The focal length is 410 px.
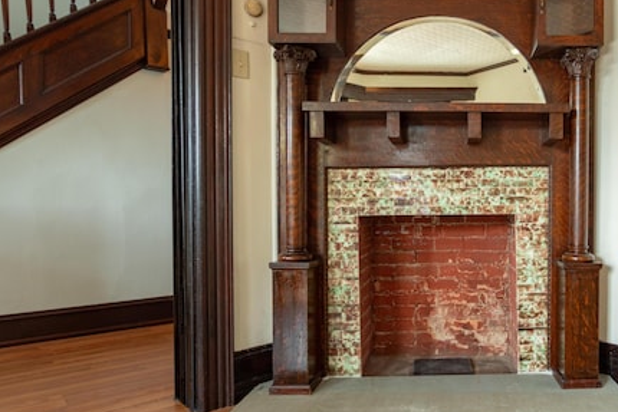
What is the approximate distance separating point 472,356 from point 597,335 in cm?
62

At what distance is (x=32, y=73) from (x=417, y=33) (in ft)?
8.05

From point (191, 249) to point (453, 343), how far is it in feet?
4.76

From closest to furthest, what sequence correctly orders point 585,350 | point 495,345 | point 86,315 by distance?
1. point 585,350
2. point 495,345
3. point 86,315

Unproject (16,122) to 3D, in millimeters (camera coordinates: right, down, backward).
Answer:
(-1828, -534, -2725)

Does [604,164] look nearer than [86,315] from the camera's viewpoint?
Yes

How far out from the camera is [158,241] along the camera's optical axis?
324 cm

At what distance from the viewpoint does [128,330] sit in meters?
3.07

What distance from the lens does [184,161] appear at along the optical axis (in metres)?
1.90

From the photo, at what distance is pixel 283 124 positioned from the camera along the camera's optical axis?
6.19 feet

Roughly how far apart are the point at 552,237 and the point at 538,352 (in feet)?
1.84

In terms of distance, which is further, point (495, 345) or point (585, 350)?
point (495, 345)

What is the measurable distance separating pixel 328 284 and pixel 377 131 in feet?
2.58

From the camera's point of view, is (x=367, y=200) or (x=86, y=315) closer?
(x=367, y=200)

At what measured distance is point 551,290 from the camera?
6.25ft

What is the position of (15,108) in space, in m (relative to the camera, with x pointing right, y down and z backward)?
(-1.84, -0.62, -2.72)

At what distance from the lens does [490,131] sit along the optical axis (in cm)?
189

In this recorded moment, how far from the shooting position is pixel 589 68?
1.73 m

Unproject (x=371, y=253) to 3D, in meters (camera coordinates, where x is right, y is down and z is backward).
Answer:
(0.35, 0.25, -2.21)

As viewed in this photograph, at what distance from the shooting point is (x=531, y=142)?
1.88 metres

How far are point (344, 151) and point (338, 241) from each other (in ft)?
1.45

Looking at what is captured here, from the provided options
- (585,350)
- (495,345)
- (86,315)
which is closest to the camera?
(585,350)

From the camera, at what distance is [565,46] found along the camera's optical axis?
169 cm
